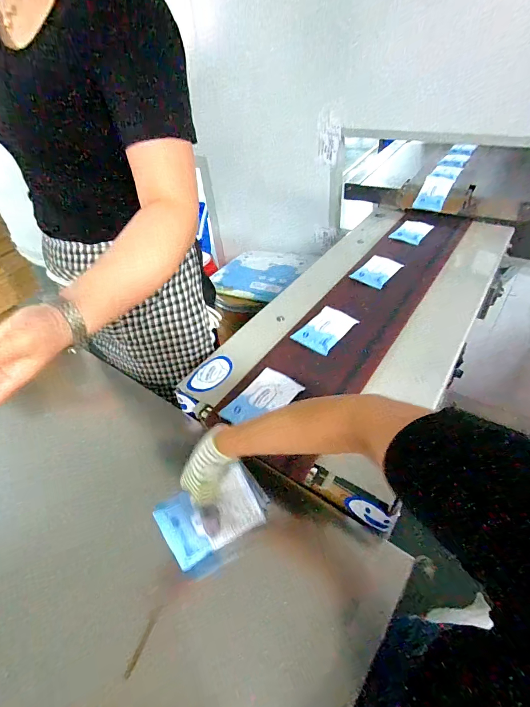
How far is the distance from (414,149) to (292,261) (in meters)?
0.648

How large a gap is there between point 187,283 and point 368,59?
1128 mm

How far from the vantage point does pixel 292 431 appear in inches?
17.39

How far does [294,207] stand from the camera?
5.673 feet

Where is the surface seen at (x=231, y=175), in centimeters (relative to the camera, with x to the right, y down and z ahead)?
(-17.3, -92.7, 184.4)

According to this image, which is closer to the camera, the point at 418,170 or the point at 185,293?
the point at 185,293

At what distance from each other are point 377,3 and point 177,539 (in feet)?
5.332

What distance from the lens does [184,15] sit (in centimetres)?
157.2

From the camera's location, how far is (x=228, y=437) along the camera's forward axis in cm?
47.3

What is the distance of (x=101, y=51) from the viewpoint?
0.510m

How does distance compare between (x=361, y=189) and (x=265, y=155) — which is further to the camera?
(x=265, y=155)

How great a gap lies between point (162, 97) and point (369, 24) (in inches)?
43.10

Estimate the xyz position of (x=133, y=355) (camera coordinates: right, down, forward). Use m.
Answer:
(-0.294, 0.004, 0.792)

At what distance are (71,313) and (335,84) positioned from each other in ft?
4.732

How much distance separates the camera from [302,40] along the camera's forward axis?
137.4 centimetres

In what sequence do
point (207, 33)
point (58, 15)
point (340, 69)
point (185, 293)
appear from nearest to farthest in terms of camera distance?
point (58, 15)
point (185, 293)
point (340, 69)
point (207, 33)

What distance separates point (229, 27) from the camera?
1540 millimetres

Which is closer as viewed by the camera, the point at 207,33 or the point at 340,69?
the point at 340,69

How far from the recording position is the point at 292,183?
1.672 metres

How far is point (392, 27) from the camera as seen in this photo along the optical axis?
1.136 metres

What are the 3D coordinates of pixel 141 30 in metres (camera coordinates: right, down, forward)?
(-0.172, -0.449, 0.494)

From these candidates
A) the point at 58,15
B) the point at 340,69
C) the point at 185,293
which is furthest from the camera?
the point at 340,69

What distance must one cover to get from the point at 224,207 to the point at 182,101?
4.922 feet
